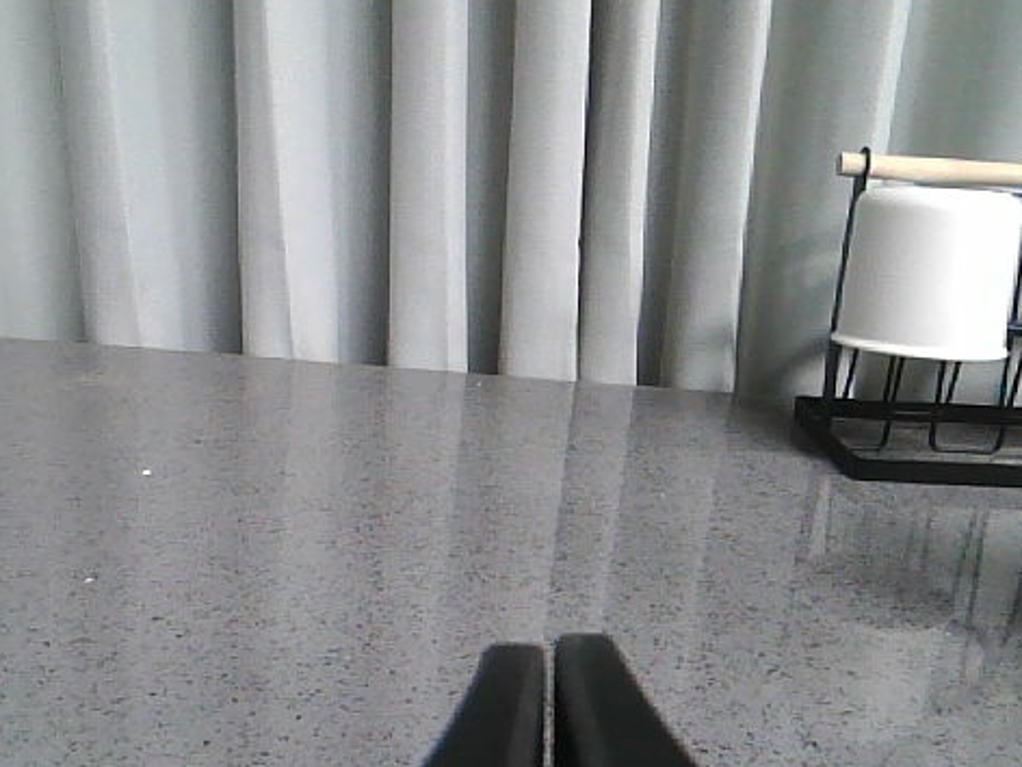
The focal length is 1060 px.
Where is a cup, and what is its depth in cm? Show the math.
Location: (936, 252)
Endpoints: (952, 360), (965, 189)
Span in pixels = √((965 − 952)² + (360 − 189)²) = 171 px
Real span ≈ 8.8 cm
Distance from the camera = focal length × real span ÷ span in pixels = 1060 × 8.8 ÷ 171 = 54.5 cm
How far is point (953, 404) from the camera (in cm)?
71.4
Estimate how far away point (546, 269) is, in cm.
75.4
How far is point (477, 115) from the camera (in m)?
0.75
